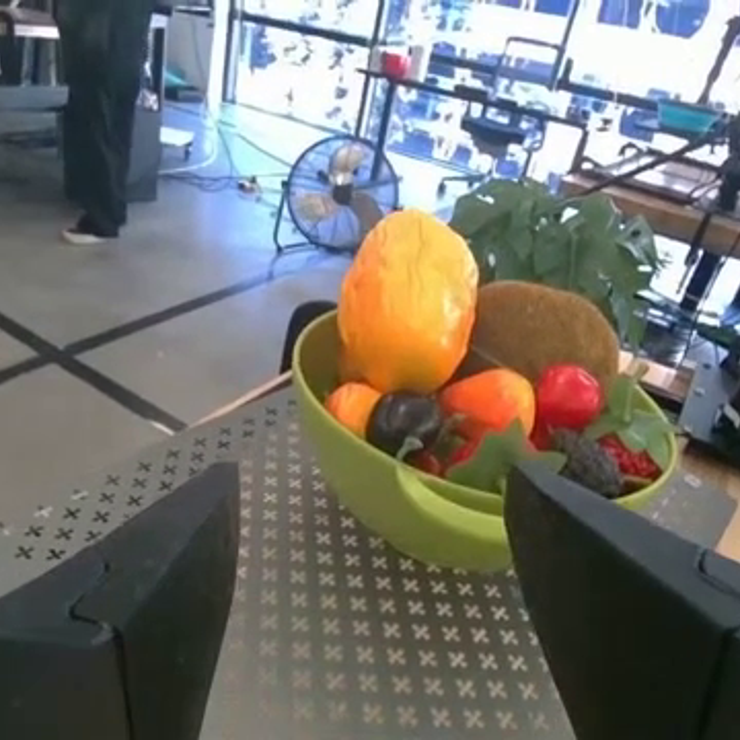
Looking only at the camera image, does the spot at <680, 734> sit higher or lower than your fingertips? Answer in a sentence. In the camera image, the spot at <680, 734> appears lower than the fingertips.
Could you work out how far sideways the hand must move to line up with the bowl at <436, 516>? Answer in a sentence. Measured left/right from the fingertips, the bowl at <436, 516> sits 0.023 m right.
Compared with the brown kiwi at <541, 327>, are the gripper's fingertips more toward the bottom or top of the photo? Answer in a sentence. The gripper's fingertips are nearer the bottom of the photo than the brown kiwi at <541, 327>.
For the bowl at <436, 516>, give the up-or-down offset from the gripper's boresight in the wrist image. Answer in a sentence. Seen from the wrist camera, the bowl at <436, 516> sits off the gripper axis vertically, at 0.051 m down.
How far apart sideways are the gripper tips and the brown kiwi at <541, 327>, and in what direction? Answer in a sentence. The lateral offset of the brown kiwi at <541, 327> from the gripper fingertips is 0.074 m right.
